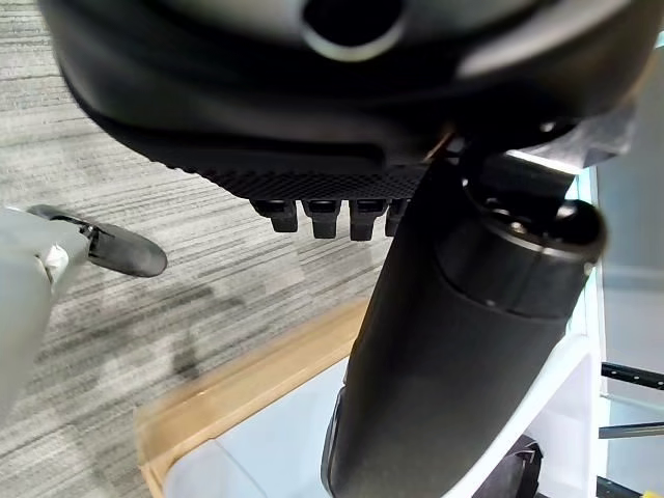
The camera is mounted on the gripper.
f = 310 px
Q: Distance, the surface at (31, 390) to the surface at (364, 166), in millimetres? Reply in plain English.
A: The straight-line distance between the surface at (31, 390) and the surface at (364, 166) is 637 mm.
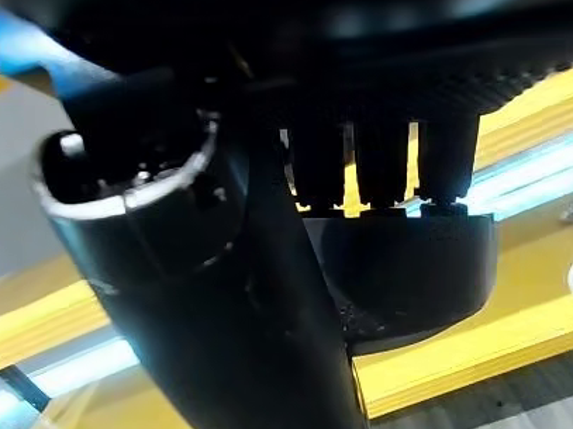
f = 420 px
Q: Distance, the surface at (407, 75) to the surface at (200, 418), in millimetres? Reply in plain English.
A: The straight-line distance between the surface at (407, 75) and the surface at (200, 418) is 58 mm.
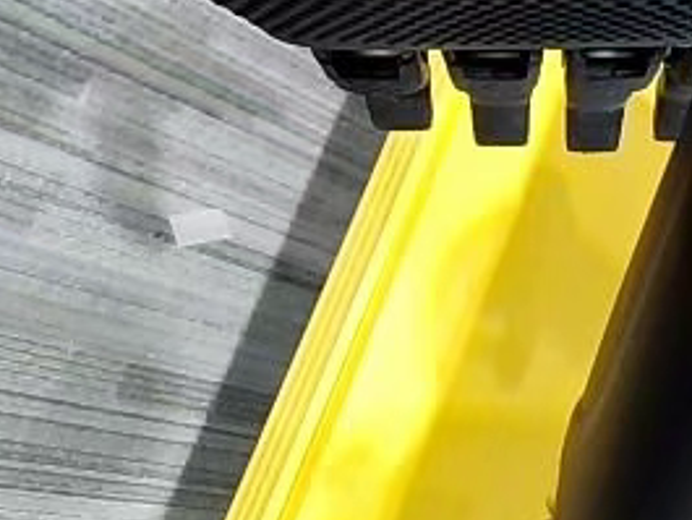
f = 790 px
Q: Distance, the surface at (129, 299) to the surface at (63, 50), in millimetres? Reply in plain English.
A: The straight-line distance between the surface at (129, 299) and the surface at (63, 50) is 185 mm.
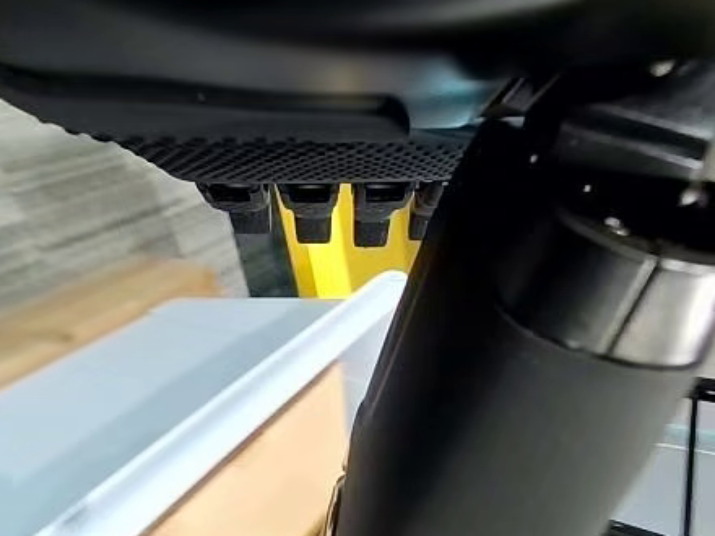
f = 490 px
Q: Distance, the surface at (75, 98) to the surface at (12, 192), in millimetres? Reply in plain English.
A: The straight-line distance between the surface at (75, 98) and the surface at (12, 192) is 693 mm.
